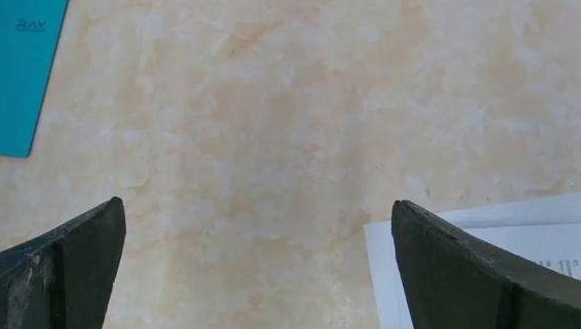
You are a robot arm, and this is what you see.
How far is the spot at (366, 311) from where the picture was taken? Reply in plain English.
Answer: I'd estimate 36.1 centimetres.
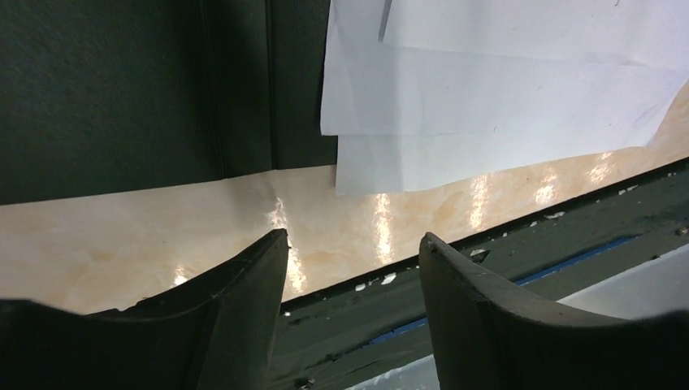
How far is the spot at (611, 143) from where the picture was taken? Reply in plain English.
Answer: I'd estimate 21.3 centimetres.
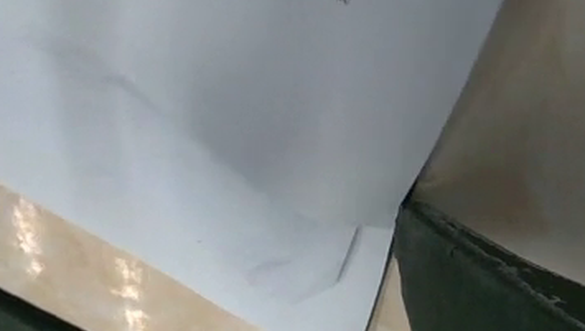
How far is the spot at (135, 28) from where the picture was taken? Reply in plain English.
Answer: I'd estimate 16.8 centimetres.
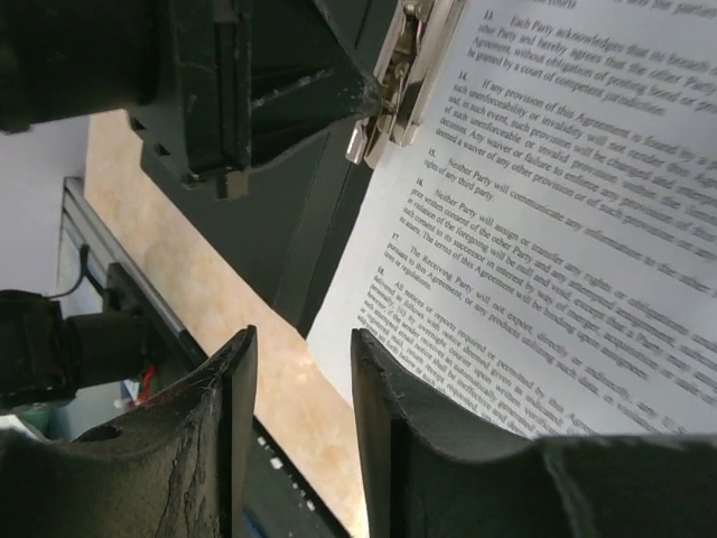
How far is the spot at (142, 284) from where the picture was taken? Reply in plain English.
Answer: I'd estimate 42.8 centimetres.
